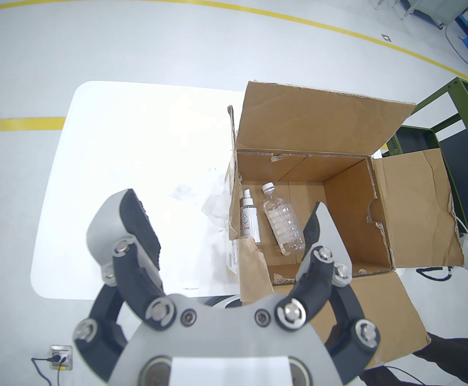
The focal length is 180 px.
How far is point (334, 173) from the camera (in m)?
0.449
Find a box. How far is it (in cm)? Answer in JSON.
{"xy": [312, 142], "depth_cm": 32.6}
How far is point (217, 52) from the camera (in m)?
1.395
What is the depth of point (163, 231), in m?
0.422
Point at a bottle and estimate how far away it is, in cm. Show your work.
Pixel: (288, 232)
Opposite edges: (267, 183), (295, 250)
Span in pixels = √((295 - 267)² + (250 - 183)²) = 73 px
True span ≈ 17.4 cm
Depth = focal length × true span / span in pixels = 180 × 17.4 / 73 = 42.9 cm
